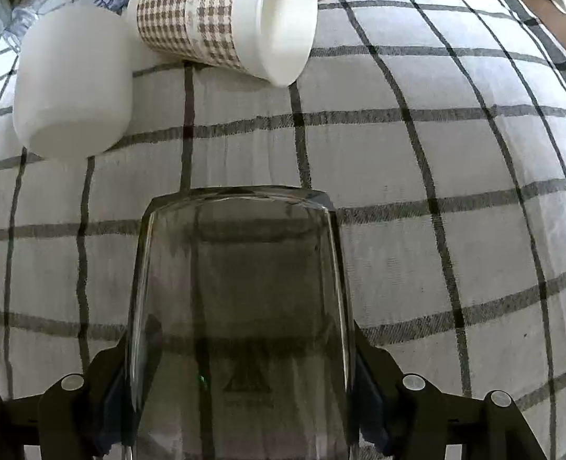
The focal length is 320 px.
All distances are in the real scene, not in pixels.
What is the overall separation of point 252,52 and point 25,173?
15.6 centimetres

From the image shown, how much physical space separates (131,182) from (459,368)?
0.179m

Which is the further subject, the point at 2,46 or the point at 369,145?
the point at 2,46

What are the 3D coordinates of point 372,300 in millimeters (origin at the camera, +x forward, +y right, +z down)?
(128, 38, 29)

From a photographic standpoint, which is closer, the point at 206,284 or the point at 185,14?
the point at 206,284

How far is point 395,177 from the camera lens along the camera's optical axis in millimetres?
145

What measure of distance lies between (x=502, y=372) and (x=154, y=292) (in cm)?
15.2

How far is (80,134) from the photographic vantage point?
0.417 feet

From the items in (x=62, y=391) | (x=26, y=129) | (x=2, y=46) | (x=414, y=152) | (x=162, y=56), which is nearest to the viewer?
(x=62, y=391)

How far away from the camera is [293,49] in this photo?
15.5cm

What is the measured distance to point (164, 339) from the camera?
0.076 meters

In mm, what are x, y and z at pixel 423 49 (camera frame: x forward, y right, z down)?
(172, 94, -115)

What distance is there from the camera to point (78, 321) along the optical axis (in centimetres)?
12.7

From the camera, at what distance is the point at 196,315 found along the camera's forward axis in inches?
3.14

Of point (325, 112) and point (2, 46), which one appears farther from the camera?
point (2, 46)

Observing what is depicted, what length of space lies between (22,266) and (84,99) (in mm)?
100

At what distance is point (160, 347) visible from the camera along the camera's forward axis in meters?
0.076

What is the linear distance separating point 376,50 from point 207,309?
0.177 metres

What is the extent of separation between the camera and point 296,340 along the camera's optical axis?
80 millimetres

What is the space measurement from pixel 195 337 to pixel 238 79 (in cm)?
14.0

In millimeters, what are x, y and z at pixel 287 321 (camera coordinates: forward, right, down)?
(82, 1, 24)

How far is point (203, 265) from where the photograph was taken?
0.278 ft

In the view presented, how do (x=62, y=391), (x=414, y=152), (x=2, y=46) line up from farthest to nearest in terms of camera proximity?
(x=2, y=46) > (x=414, y=152) > (x=62, y=391)
